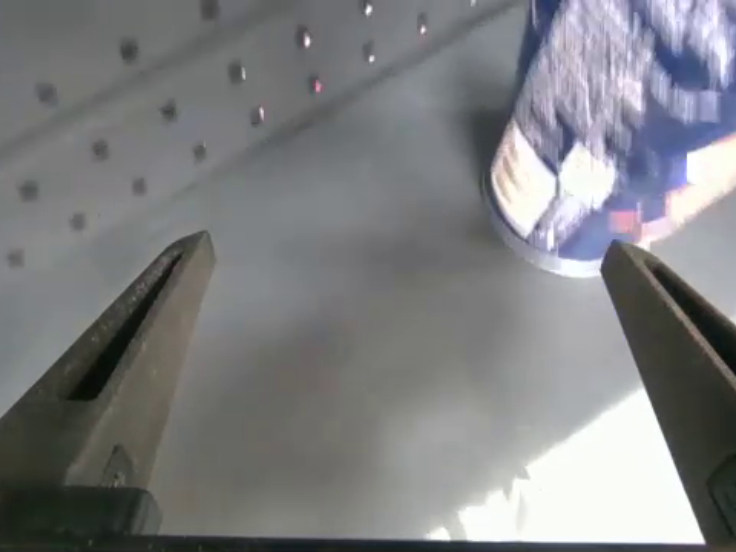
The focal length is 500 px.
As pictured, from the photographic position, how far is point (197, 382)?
170mm

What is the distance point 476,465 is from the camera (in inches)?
6.27

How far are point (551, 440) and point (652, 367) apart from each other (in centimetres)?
6.8

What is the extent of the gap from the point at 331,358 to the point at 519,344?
64 millimetres

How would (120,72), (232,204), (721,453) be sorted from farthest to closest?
1. (232,204)
2. (120,72)
3. (721,453)

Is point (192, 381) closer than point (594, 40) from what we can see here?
No

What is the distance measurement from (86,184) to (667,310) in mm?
169

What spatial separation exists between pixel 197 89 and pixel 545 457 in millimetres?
161

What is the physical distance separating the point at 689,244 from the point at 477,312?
86 mm

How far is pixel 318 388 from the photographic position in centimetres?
16.8

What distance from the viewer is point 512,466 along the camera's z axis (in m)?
0.159

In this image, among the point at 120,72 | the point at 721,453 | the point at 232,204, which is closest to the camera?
the point at 721,453

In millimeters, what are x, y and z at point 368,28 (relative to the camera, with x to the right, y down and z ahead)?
(0, -88, 179)

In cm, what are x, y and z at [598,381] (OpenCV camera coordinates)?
(7.8, 3.6, 16.9)

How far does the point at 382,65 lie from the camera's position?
0.653 ft

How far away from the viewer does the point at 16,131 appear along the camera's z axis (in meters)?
0.134

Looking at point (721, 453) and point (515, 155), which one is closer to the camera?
point (721, 453)

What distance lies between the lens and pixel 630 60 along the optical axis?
98 millimetres

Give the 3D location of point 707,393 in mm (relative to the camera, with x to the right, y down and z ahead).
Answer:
(59, 20, 87)

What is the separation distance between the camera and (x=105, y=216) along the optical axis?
0.591ft

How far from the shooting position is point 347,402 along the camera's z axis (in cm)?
16.6

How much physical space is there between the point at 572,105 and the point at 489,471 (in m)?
0.111
